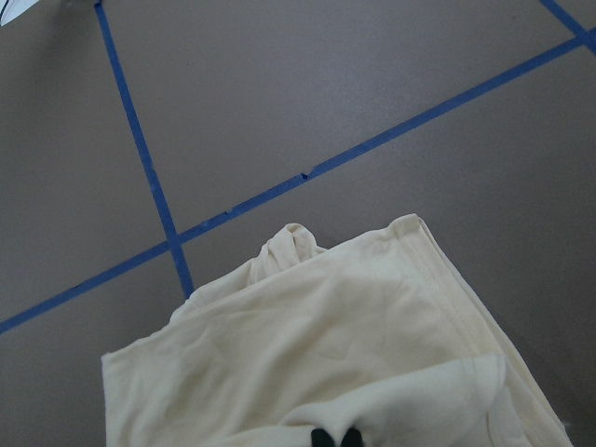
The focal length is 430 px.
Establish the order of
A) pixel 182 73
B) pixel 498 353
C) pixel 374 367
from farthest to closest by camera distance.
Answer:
1. pixel 182 73
2. pixel 374 367
3. pixel 498 353

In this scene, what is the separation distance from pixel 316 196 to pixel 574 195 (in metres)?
0.193

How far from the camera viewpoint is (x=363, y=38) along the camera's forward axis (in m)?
0.414

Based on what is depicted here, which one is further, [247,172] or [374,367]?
[247,172]

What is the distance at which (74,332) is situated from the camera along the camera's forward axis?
361 millimetres

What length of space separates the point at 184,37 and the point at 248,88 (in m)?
0.113

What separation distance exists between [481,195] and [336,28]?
0.728ft

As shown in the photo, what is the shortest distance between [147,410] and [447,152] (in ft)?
0.996

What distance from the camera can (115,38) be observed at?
0.492 metres

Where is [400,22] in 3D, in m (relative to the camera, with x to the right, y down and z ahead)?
(0.097, -0.191, 0.412)

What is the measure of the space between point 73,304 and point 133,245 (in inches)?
2.80

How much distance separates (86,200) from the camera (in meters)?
0.412

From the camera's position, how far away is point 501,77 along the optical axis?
366 millimetres

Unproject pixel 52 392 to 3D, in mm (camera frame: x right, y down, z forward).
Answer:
(-198, 137, 345)

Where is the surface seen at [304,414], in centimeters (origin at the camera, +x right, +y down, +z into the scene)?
(0.3, 11.9, 26.6)

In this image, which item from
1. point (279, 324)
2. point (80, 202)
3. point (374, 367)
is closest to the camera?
point (374, 367)

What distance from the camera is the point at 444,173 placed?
345 mm

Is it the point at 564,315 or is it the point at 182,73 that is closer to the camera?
the point at 564,315

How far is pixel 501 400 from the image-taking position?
0.798 feet

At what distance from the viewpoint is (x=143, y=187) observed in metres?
0.403

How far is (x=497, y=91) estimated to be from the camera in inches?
14.26

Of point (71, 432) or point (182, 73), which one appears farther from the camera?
point (182, 73)

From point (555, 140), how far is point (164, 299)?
13.28 inches
